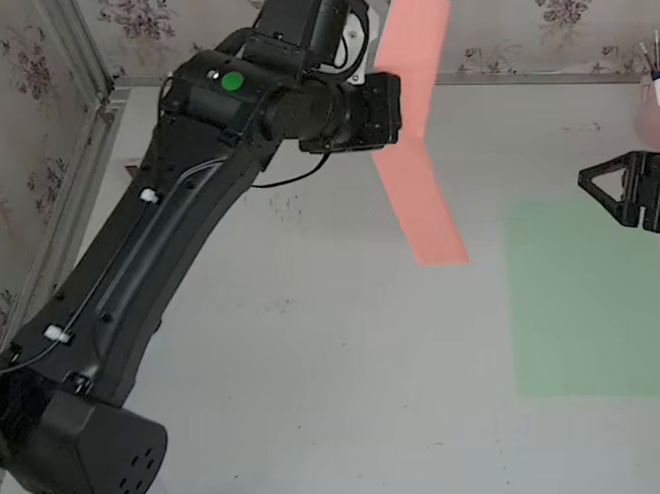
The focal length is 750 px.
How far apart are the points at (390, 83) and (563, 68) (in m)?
0.665
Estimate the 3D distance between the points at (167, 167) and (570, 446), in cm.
59.9
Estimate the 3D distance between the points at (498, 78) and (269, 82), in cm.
78.9
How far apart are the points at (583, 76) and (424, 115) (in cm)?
53.2
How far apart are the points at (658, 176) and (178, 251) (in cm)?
37.7
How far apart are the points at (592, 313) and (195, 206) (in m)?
0.618
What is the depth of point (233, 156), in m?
0.492
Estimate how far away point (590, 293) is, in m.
0.963
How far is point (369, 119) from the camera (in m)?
0.665
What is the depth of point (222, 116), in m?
0.497
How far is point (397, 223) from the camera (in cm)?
69.3
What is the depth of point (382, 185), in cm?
70.1
